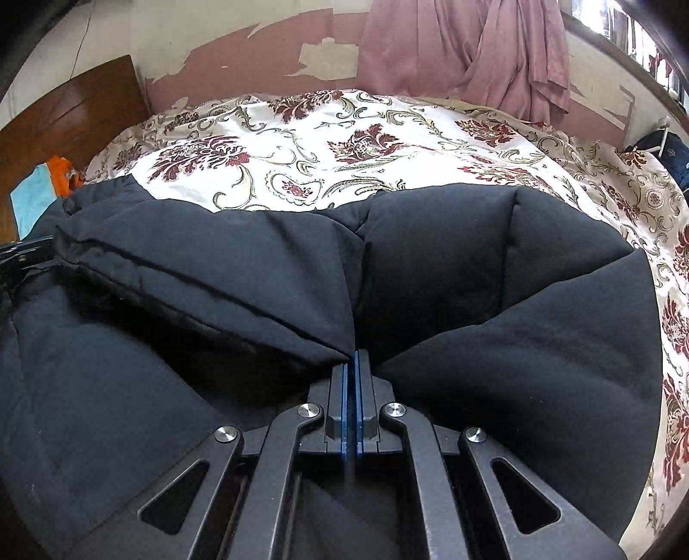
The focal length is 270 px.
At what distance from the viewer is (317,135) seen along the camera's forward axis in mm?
437

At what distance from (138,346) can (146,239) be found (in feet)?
0.162

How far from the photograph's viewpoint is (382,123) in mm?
445

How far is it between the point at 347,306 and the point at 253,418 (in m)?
0.057

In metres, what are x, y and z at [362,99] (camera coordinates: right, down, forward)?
(0.037, -0.422, 0.471)

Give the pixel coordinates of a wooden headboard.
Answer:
(73,108)

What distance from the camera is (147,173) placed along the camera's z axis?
0.888ft

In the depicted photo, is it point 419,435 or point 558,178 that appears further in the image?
point 558,178

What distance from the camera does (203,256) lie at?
0.106 m

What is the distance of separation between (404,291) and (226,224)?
0.100 metres

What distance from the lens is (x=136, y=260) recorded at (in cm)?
9.1

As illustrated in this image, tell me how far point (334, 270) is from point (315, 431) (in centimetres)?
6.9

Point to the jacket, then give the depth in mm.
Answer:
[215,267], 105 mm

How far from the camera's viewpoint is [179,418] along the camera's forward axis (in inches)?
2.85

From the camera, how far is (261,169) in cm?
28.7

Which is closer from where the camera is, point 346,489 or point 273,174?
point 346,489

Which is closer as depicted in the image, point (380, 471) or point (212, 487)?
point (212, 487)

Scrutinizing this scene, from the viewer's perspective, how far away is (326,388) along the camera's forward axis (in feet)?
0.292

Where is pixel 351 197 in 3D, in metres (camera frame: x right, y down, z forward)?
(0.005, -0.081, 0.220)
